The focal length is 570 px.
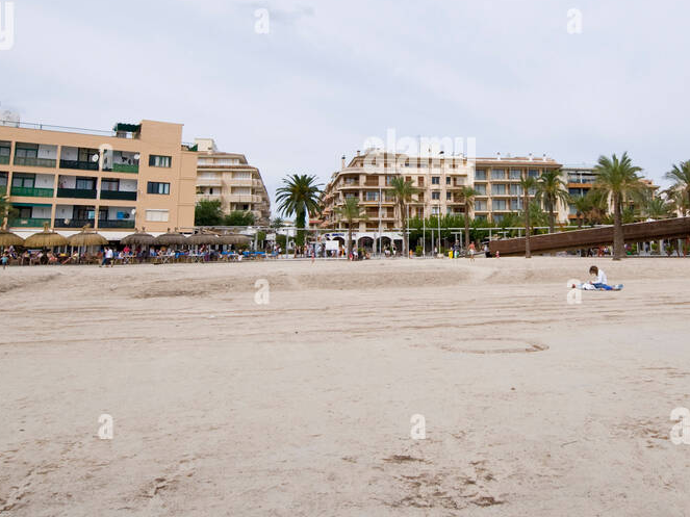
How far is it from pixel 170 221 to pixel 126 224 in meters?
4.92

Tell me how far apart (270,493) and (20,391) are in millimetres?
5707

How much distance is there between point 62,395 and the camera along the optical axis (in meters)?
8.63

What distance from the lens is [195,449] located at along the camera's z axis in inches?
239

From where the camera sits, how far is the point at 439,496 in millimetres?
4597

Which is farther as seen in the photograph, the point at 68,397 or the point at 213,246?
the point at 213,246

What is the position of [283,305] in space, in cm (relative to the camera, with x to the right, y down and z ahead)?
(-214, 167, 2218)

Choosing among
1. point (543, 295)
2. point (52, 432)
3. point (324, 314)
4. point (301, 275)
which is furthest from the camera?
point (301, 275)

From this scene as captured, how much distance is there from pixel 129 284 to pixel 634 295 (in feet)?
76.3

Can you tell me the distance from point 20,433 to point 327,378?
156 inches

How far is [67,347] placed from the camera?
13.0 metres

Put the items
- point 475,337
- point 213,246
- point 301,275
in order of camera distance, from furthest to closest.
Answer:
point 213,246
point 301,275
point 475,337

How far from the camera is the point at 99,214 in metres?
68.9

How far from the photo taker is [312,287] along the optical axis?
32.0 meters

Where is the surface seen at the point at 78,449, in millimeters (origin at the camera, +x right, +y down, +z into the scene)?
(-2585, 1867, 6271)

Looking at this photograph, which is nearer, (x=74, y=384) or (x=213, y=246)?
(x=74, y=384)

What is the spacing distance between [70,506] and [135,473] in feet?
2.17

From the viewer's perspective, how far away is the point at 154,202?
236 feet

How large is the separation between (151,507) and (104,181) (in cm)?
7122

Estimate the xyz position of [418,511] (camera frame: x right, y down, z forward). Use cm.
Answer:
(59, 186, 437)

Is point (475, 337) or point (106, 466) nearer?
point (106, 466)

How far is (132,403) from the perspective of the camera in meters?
8.10

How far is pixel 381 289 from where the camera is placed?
30.0m
